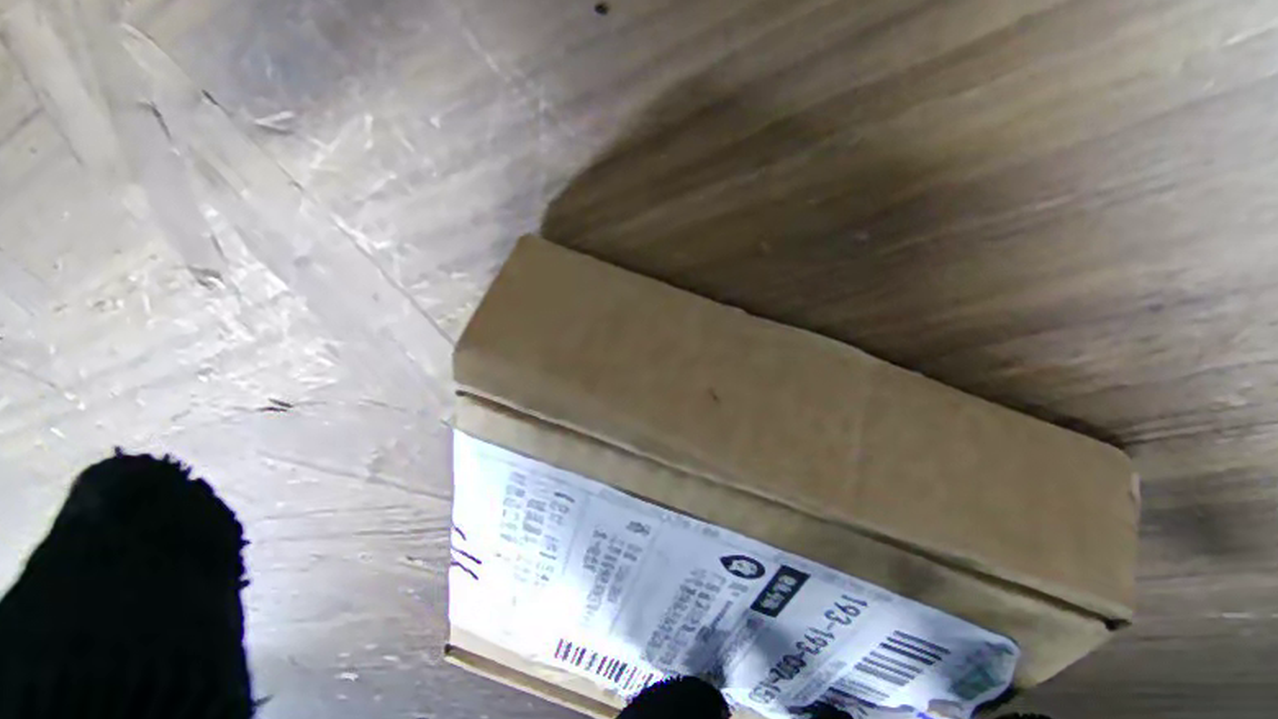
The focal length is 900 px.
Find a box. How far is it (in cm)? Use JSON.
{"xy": [770, 520], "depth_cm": 11.6}
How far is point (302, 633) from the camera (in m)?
0.32
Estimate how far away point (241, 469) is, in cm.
23.6
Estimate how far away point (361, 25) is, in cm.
12.4
